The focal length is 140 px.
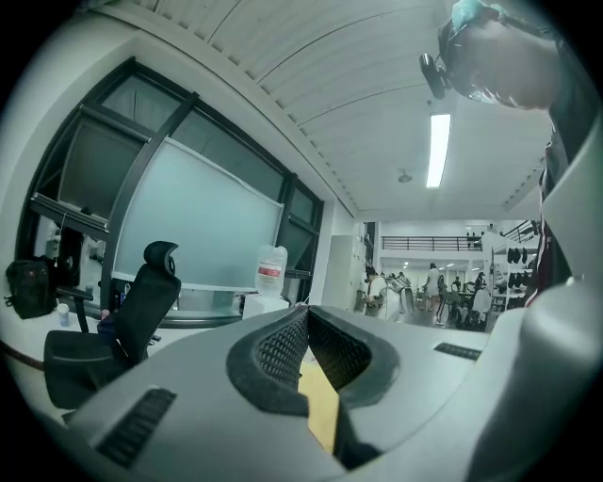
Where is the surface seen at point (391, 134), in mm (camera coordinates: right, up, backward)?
(1093, 1293, -1351)

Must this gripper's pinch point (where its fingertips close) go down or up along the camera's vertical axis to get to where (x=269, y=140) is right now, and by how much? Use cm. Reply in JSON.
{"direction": "up", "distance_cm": 127.4}

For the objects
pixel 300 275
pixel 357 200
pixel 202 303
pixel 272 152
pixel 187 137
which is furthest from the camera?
pixel 357 200

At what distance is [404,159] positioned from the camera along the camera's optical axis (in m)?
1.647

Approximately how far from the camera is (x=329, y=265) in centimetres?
236.1

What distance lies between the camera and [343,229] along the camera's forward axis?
2969mm

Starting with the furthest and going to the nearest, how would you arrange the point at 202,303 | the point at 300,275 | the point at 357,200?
the point at 357,200, the point at 300,275, the point at 202,303

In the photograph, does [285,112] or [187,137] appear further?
[285,112]

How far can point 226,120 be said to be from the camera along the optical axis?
1.228m

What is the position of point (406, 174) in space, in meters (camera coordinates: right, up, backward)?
(1.361, 0.844, -1.534)

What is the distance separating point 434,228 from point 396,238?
2.062 m

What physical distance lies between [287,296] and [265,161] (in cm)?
221.4

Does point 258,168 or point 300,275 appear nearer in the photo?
point 258,168

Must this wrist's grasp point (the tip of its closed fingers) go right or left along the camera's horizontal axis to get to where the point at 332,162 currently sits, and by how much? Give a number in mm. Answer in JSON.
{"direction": "right", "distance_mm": 464}

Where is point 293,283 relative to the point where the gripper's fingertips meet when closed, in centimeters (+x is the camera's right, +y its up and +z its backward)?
(-17.4, -76.2, -239.0)

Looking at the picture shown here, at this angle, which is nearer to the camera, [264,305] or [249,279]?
[264,305]

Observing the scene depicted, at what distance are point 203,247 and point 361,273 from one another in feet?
8.384

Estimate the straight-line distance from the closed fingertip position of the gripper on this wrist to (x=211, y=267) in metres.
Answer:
1.510

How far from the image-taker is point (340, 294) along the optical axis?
2100 millimetres

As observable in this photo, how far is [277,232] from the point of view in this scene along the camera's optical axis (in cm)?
192.8

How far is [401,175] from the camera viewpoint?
1.571 metres

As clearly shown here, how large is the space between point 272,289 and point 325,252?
57.67 inches

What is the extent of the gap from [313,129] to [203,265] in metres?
2.035

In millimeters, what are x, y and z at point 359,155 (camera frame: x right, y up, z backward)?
(833, 1222, -1840)

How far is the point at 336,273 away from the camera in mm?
2237

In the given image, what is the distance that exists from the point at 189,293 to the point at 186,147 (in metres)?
1.473

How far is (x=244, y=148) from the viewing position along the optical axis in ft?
5.153
